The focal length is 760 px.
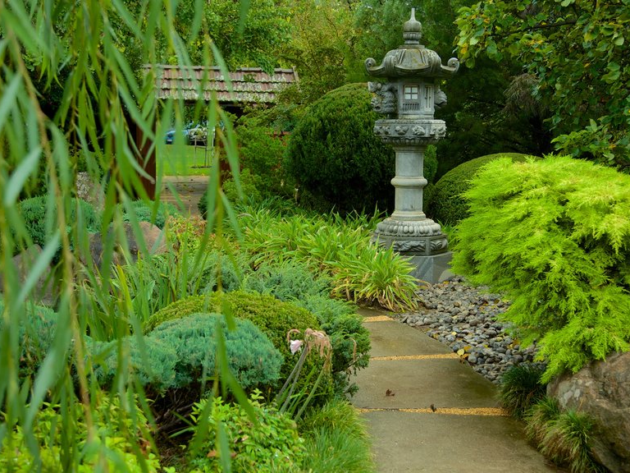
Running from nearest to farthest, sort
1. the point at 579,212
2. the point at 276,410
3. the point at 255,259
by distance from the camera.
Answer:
the point at 276,410 → the point at 579,212 → the point at 255,259

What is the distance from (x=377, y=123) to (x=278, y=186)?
323cm

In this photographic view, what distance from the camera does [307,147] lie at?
373 inches

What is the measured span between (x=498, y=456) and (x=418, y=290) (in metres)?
3.59

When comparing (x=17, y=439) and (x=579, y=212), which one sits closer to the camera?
(x=17, y=439)

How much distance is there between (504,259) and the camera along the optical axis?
4.17 meters

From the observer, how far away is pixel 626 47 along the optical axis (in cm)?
524

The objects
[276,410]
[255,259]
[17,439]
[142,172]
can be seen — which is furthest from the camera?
[255,259]

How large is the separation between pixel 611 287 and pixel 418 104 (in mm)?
4299

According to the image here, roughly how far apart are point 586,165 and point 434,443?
189 cm

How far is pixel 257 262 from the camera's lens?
751 cm

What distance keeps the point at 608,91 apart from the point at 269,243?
12.0 ft

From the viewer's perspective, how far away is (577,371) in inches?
146

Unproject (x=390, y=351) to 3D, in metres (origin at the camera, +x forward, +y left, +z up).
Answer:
(5.53, -0.55, -0.84)

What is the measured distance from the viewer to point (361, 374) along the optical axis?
5.03 m

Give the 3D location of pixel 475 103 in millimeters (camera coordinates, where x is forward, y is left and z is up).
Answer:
(12021, -2554, 2109)

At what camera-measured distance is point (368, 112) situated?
9.28 metres

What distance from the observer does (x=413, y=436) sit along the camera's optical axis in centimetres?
400

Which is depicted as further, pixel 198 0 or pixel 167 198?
pixel 167 198

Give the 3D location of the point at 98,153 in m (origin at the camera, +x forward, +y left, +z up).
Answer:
(1.60, 0.45, 0.17)

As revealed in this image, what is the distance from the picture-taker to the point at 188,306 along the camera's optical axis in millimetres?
4052

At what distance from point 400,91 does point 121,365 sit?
688cm
